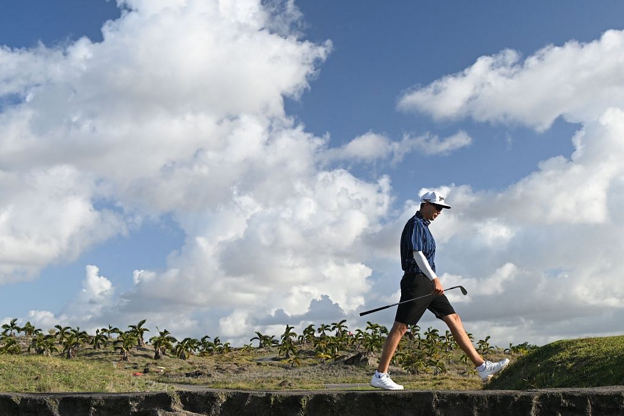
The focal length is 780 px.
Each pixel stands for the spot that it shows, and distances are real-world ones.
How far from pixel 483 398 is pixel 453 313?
6.23 ft

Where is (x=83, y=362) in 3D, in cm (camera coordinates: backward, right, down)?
(-3003, -885, 603)

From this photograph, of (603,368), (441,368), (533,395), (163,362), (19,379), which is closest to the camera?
(533,395)

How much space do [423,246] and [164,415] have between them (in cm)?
325

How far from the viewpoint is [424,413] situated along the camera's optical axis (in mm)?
6329

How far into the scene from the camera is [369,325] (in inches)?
1796

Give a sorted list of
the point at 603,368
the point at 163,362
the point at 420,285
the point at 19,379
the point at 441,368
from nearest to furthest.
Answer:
the point at 420,285 < the point at 603,368 < the point at 19,379 < the point at 441,368 < the point at 163,362

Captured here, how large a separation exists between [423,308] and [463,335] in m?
0.53

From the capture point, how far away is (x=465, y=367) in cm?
4015

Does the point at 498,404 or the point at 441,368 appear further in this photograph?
the point at 441,368

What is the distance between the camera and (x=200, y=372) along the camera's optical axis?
3358 cm

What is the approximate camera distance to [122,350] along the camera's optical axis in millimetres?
48188

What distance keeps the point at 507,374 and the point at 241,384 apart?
1012 centimetres

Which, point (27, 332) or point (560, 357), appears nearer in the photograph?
point (560, 357)

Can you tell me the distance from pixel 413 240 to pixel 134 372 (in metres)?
23.7

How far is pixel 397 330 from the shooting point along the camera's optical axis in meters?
7.87

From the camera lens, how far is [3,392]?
6.97 m

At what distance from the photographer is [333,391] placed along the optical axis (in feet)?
21.7

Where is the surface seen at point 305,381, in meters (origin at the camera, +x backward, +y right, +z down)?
(-27.99, -0.24, 6.35)

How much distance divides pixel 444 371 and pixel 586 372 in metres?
24.4

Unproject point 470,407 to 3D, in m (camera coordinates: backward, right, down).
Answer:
(-6.27, 1.30, 1.64)

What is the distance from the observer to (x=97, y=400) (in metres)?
6.70
